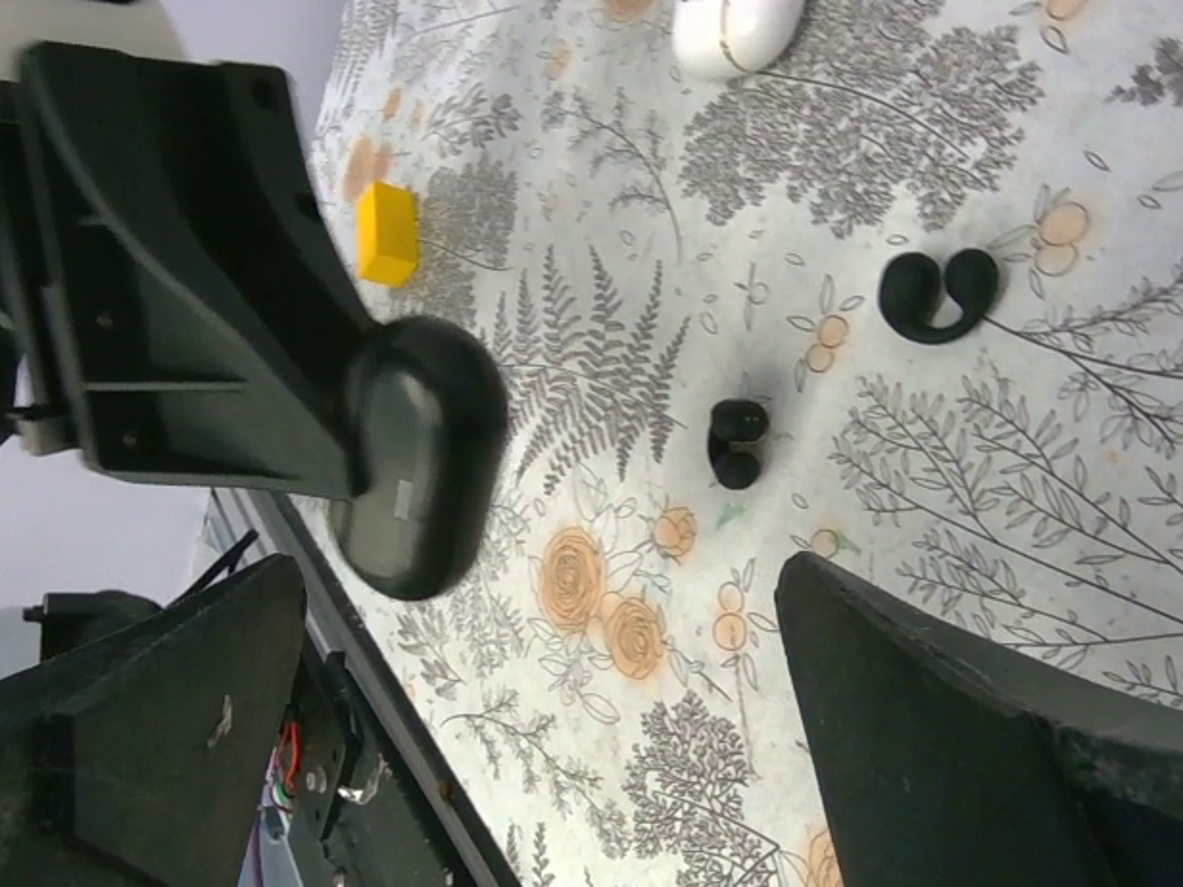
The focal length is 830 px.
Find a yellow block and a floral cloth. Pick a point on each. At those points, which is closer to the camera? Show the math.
Yellow block: at (385, 212), depth ≈ 45.5 cm
Floral cloth: at (1070, 471), depth ≈ 17.6 cm
Compare the depths: 17.6 < 45.5
Answer: floral cloth
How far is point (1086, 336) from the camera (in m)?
0.18
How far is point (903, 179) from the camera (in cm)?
21.7
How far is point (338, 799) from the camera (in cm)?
44.9
